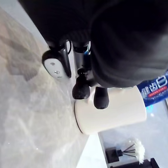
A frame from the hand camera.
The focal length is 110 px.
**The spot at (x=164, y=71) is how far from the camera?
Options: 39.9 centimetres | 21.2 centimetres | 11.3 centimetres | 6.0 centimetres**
6.0 centimetres

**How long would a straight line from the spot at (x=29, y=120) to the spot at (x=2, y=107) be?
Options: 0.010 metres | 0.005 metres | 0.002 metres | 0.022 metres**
0.022 metres

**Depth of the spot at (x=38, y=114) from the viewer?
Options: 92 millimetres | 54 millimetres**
92 millimetres

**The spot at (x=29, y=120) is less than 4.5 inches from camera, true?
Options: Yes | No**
Yes

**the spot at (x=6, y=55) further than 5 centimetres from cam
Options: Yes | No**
Yes

